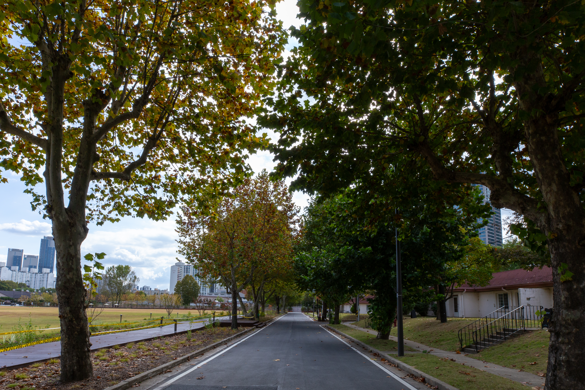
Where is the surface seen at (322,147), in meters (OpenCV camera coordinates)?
(0.62, -0.99, 7.66)

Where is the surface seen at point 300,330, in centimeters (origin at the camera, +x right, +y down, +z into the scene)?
(62, 1036, 2825)

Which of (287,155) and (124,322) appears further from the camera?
(124,322)

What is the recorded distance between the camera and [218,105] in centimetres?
1020

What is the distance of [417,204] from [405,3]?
20.7ft

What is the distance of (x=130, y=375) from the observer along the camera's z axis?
325 inches

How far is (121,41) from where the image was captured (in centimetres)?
680

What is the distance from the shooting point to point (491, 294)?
104 feet

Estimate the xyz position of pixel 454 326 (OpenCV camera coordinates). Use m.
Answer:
(8.89, 7.19, 20.23)

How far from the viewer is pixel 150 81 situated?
8.70m

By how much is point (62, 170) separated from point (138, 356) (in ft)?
20.5

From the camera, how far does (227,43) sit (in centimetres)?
854

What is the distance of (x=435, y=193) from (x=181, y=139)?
7411 millimetres

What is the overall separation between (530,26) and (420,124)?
10.6 feet

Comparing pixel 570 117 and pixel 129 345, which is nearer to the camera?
pixel 570 117

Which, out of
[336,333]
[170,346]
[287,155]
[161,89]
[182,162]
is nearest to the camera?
[287,155]

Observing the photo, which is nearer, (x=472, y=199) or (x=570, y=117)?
(x=570, y=117)

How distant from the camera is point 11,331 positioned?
17125 millimetres

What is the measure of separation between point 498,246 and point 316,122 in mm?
29574

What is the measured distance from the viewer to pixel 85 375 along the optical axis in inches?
291

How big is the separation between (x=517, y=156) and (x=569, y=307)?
5.09m

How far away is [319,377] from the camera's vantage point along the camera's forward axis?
29.7 ft

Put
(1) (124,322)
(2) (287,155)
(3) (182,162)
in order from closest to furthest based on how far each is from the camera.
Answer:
(2) (287,155), (3) (182,162), (1) (124,322)
